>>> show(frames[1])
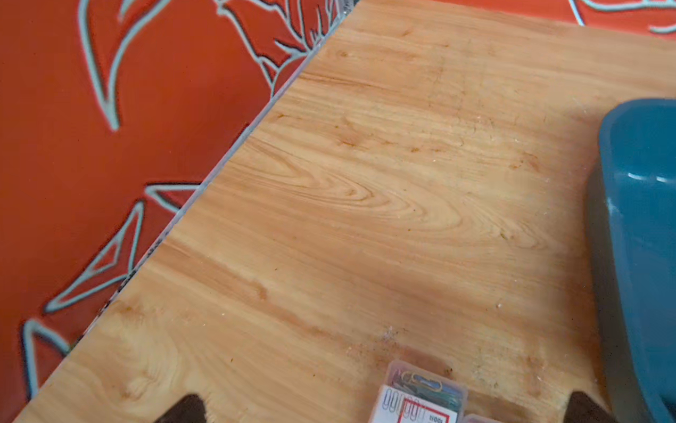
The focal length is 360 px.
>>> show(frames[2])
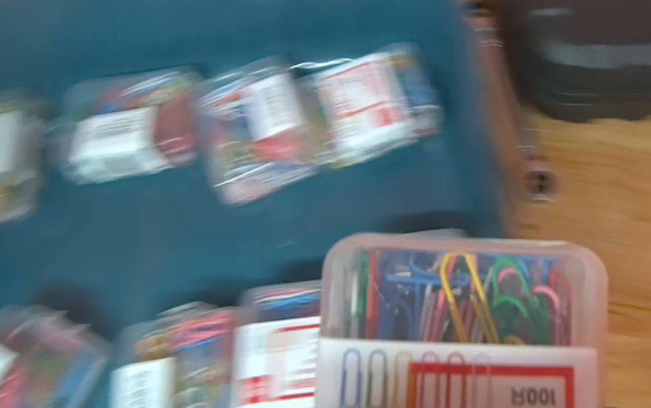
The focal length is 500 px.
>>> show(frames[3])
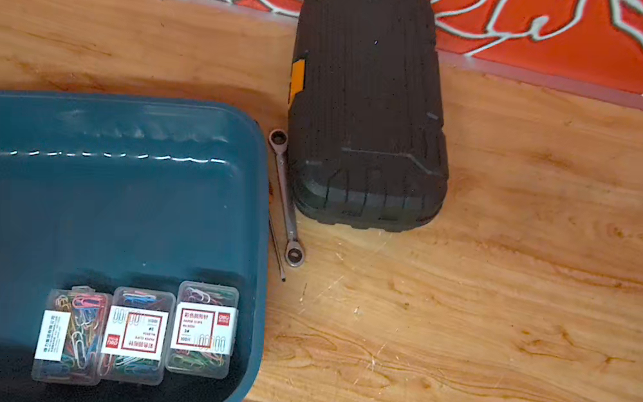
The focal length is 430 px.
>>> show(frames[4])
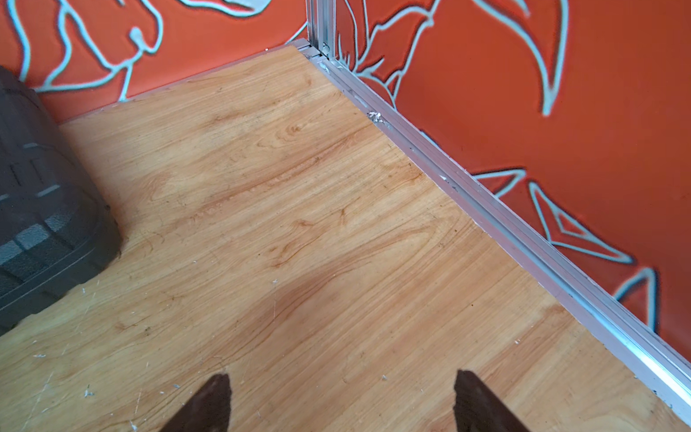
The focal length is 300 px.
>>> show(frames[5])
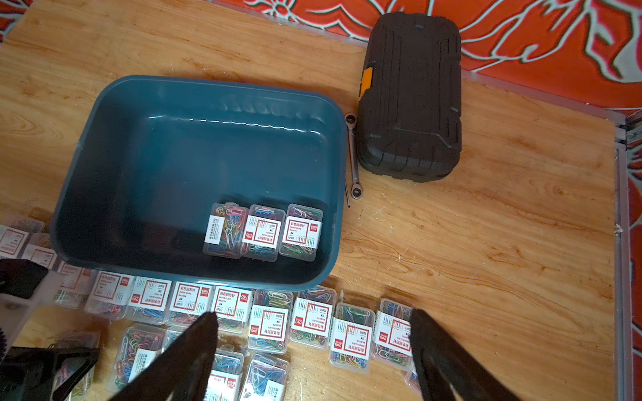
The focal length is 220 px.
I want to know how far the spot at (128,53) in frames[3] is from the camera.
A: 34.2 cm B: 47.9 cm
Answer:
B
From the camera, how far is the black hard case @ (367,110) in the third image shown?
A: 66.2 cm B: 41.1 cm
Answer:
B
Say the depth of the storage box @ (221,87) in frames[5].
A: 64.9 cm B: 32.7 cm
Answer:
B
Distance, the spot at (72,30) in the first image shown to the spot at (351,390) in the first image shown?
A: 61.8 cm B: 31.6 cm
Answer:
B
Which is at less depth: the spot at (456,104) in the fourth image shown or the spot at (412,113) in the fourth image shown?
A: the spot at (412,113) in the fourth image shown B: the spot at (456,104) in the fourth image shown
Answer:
B
